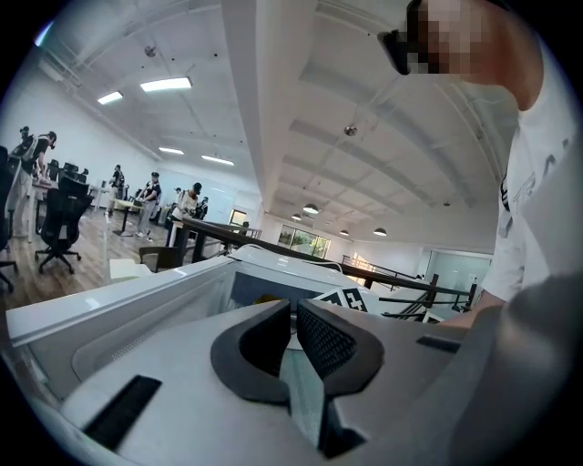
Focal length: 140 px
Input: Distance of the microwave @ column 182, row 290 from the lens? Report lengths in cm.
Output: 14 cm
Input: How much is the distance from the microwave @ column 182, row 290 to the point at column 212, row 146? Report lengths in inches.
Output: 229 in
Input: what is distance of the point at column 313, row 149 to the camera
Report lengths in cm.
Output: 356 cm
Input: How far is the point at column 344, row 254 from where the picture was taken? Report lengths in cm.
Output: 629 cm
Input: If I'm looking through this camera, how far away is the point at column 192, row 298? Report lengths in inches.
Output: 7 in
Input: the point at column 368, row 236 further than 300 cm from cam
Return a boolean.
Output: true
